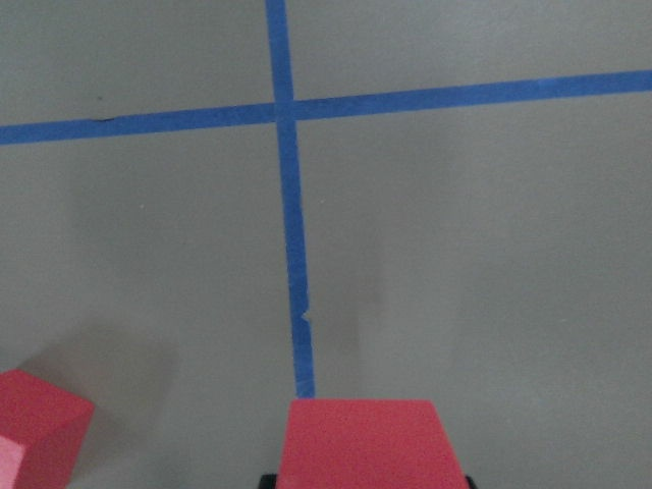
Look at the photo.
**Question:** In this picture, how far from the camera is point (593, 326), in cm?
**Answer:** It's about 22.1cm away.

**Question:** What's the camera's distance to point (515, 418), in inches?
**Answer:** It's roughly 8.8in from the lens.

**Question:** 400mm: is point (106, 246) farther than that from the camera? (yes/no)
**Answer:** No

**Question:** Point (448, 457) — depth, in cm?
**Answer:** That's 12.9cm.

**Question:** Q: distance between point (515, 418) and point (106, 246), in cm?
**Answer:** About 21.6cm apart.

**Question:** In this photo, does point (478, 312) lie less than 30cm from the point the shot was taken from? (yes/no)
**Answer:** Yes

